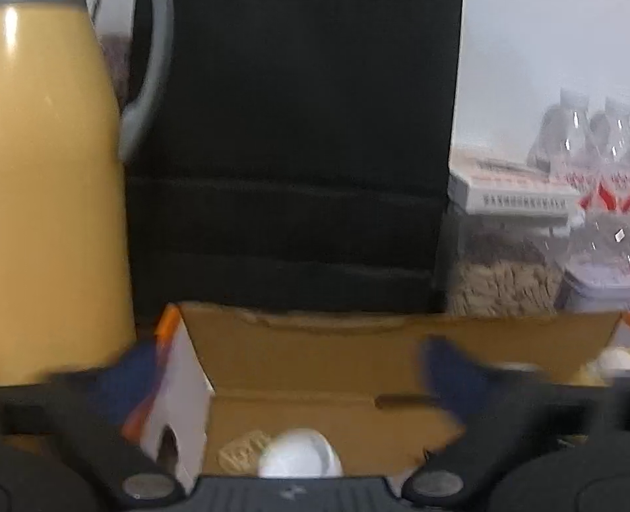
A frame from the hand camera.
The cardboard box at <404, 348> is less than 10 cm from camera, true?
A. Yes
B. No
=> B
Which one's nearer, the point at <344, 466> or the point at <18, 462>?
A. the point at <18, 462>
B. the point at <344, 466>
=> A
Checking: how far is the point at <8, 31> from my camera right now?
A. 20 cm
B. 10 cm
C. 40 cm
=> A
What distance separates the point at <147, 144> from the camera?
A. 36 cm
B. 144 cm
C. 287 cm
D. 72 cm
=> A
